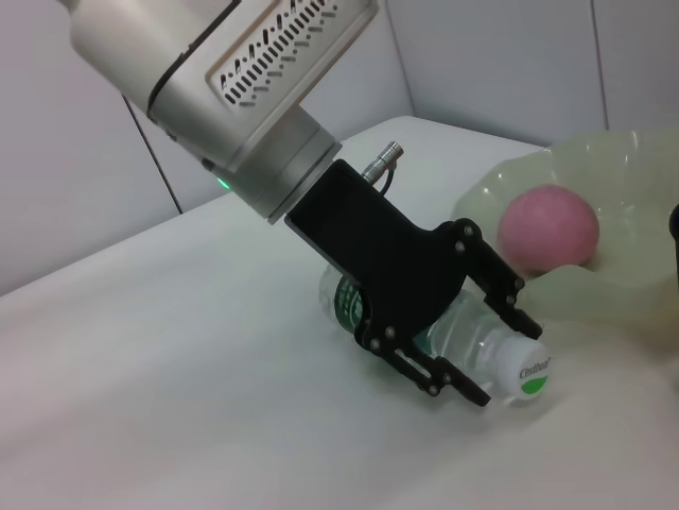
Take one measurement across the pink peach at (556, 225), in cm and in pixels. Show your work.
Actual span ≈ 6.8 cm
Opposite edges: (496, 241), (595, 216)
Span in the image = √((595 − 496)² + (241 − 216)²) = 102 px
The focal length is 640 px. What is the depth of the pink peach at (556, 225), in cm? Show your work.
Depth = focal length × actual span / span in the image = 640 × 6.8 / 102 = 42.7 cm
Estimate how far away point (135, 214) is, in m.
0.82
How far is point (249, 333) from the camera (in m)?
0.53
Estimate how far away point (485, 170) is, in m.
0.65
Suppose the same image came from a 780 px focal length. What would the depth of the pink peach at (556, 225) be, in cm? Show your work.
Depth = focal length × actual span / span in the image = 780 × 6.8 / 102 = 52.0 cm
